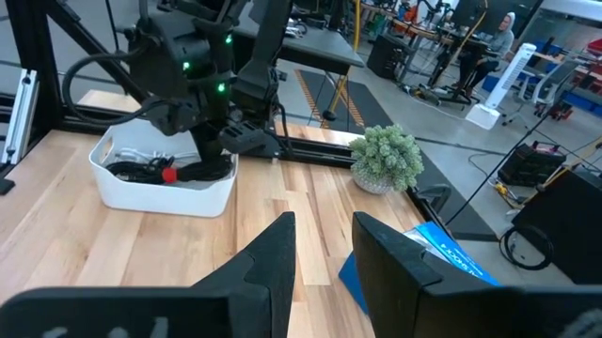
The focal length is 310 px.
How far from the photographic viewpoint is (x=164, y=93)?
32.1 centimetres

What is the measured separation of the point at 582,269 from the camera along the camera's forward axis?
6.251 feet

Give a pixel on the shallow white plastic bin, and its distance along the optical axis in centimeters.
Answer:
[198, 199], 45.6 centimeters

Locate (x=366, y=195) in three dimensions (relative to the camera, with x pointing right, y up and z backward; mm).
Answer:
(143, -54, -647)

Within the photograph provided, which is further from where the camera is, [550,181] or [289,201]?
[550,181]

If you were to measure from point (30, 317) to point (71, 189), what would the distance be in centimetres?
52.1

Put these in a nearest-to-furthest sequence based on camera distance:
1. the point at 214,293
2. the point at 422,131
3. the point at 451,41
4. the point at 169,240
the point at 214,293 < the point at 169,240 < the point at 422,131 < the point at 451,41

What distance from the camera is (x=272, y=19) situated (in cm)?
52.9

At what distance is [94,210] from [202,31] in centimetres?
30.3

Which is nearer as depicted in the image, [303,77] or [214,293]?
[214,293]

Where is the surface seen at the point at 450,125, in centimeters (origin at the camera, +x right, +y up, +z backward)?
(198.0, 59.5, -396.8)

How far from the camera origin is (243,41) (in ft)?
3.011

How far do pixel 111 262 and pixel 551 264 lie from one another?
2617 mm

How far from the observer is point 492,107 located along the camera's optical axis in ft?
13.911

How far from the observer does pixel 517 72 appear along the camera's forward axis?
398.1cm

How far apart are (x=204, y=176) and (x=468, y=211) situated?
2.417m

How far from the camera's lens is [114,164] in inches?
18.20

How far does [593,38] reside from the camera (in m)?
4.330
